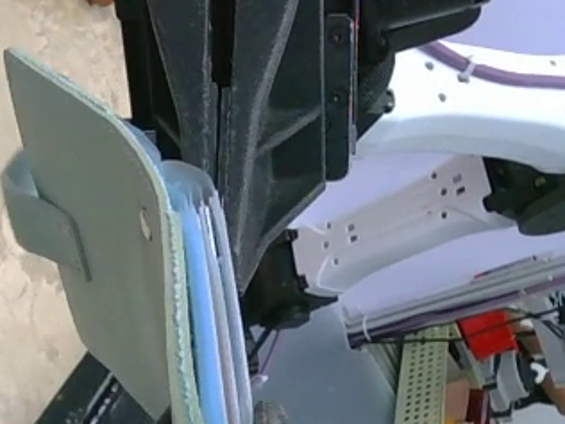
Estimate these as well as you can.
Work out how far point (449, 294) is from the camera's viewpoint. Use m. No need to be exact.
1.00m.

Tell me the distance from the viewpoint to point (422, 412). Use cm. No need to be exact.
105cm.

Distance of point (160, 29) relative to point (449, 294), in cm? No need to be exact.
88cm.

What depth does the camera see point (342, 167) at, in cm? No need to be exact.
23cm.

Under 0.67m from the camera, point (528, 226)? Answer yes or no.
Yes.

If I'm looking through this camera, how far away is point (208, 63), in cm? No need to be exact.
17cm.

